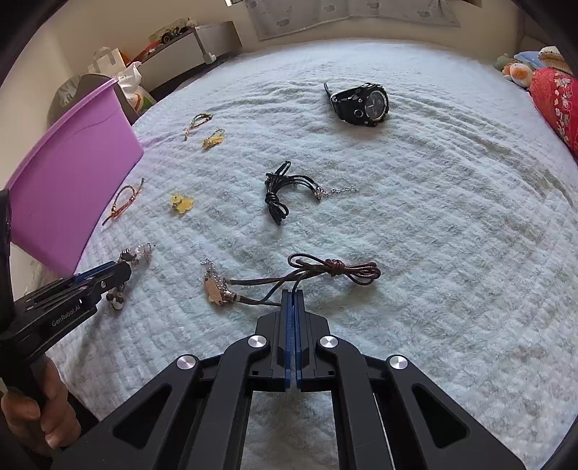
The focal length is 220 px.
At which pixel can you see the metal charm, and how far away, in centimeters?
(216, 291), 14.7 centimeters

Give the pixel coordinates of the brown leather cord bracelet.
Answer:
(332, 269)

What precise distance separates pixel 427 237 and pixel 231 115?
1.147 ft

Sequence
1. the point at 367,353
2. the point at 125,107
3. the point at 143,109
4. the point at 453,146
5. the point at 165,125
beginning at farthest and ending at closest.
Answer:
the point at 143,109 > the point at 125,107 > the point at 165,125 > the point at 453,146 > the point at 367,353

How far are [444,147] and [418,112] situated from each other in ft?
0.29

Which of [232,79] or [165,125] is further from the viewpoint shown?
[232,79]

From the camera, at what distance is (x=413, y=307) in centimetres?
11.3

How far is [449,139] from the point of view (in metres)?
0.18

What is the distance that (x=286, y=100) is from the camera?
30.1cm

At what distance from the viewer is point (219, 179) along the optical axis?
21.8 cm

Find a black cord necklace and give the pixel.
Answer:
(270, 197)

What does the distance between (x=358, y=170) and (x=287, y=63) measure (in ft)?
1.86

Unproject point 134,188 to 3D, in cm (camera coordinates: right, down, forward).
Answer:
(-24.5, -9.2, 28.0)

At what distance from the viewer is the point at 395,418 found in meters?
0.05

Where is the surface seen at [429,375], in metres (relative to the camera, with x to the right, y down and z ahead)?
(0.077, 0.071, 0.090)

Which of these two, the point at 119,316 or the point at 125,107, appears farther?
the point at 125,107

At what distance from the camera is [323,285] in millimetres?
134

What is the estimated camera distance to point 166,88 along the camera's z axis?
811mm

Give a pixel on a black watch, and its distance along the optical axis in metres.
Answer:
[361,103], 0.198 metres

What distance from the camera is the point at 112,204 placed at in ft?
0.92

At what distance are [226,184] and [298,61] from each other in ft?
1.85
